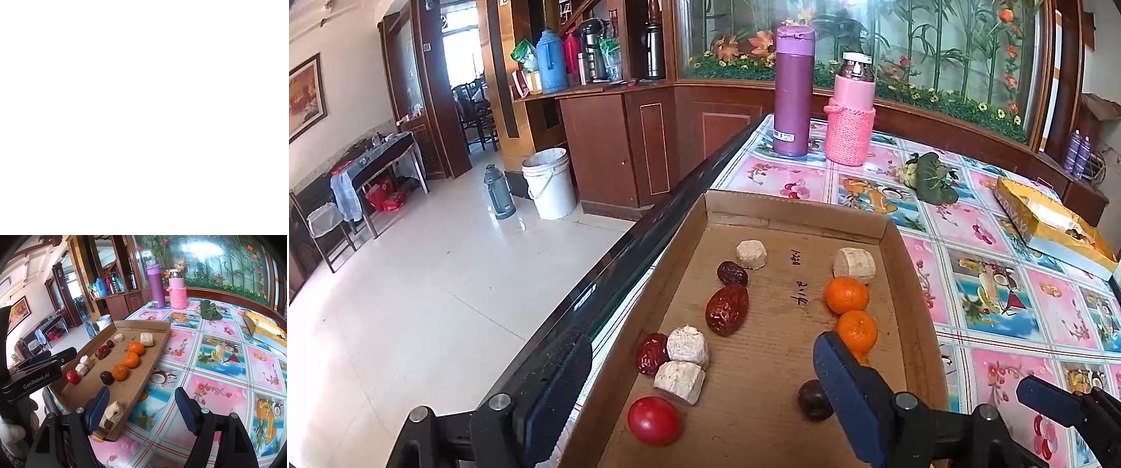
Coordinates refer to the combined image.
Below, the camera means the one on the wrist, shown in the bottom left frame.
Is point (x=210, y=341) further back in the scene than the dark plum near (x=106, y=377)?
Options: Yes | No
Yes
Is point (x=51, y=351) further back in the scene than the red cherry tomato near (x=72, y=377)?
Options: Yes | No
Yes
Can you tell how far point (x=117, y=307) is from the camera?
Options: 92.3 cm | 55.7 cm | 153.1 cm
153.1 cm
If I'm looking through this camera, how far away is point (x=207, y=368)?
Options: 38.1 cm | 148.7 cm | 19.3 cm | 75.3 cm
19.3 cm
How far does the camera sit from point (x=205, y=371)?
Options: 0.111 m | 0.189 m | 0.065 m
0.189 m
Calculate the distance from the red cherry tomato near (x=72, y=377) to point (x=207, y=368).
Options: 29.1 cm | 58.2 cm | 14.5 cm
29.1 cm
